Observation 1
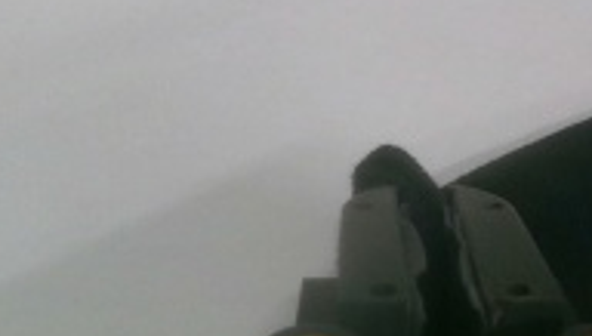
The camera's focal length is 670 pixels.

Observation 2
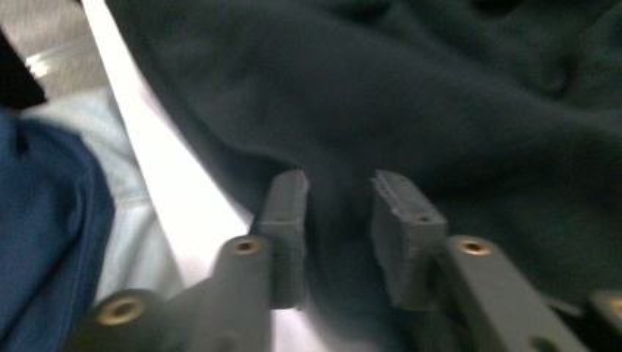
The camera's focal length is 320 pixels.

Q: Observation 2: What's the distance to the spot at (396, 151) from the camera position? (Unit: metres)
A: 0.138 m
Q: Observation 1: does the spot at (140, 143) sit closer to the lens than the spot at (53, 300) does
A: no
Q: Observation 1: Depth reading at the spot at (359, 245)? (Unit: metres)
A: 0.093 m
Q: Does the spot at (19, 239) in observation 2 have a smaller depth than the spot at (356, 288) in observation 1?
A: no
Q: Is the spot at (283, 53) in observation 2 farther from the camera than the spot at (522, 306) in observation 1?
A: yes
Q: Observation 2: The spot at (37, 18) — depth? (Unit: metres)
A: 1.256 m
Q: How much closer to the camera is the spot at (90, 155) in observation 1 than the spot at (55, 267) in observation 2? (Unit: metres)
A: 0.026 m
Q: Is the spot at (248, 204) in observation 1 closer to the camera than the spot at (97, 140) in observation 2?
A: yes
